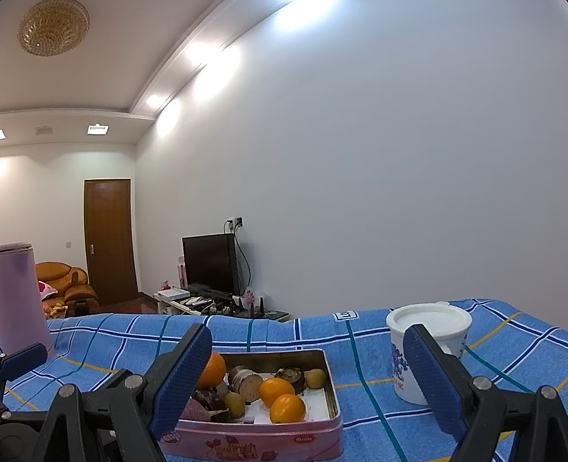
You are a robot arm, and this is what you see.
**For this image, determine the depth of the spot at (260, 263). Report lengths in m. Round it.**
About 1.86 m.

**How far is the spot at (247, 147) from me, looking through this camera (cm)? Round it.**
About 192 cm.

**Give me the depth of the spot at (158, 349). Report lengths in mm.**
About 376 mm.

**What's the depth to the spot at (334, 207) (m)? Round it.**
About 1.43 m.

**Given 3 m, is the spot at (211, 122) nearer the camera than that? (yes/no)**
Yes.

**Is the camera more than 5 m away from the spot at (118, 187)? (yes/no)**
No.

